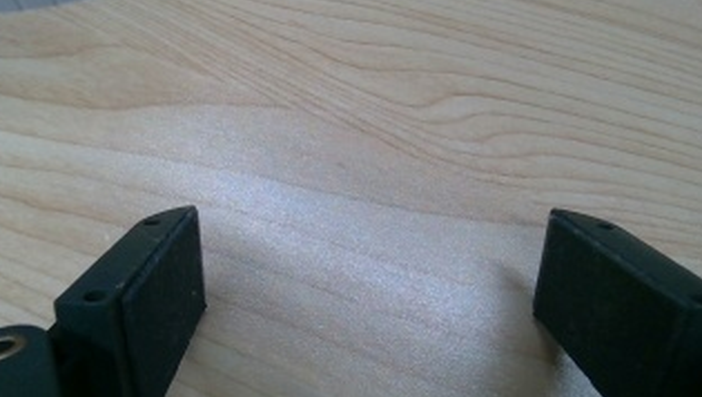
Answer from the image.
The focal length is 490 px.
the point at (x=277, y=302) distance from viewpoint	103 mm.
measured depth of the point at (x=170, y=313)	74 mm.
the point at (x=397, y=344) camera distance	100 mm.
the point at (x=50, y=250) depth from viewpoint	107 mm.
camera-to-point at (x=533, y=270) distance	109 mm.
